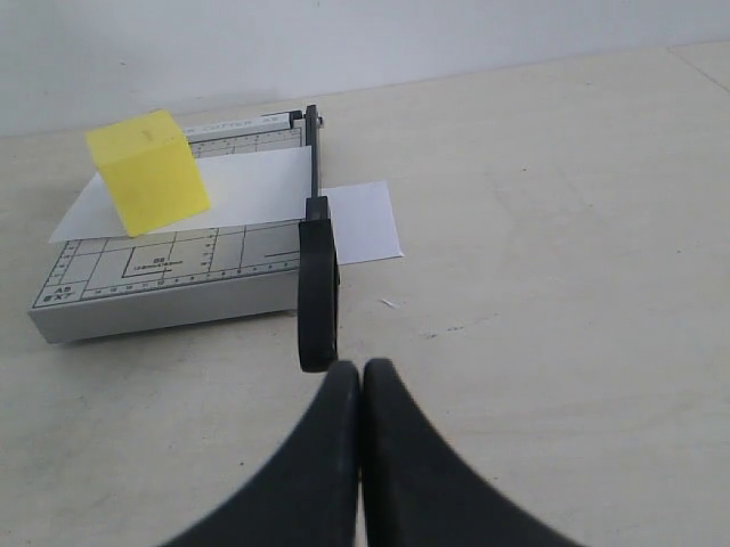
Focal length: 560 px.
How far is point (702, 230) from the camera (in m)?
0.39
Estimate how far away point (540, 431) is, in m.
0.29
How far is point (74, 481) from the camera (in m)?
0.30
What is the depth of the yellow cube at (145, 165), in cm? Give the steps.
Actual span ≈ 8.1 cm
Edge pixels: (128, 120), (168, 223)
Apparent span = √((168 − 128)² + (223 − 120)²) = 110 px
Depth = focal length × actual span / apparent span = 560 × 8.1 / 110 = 41.2 cm
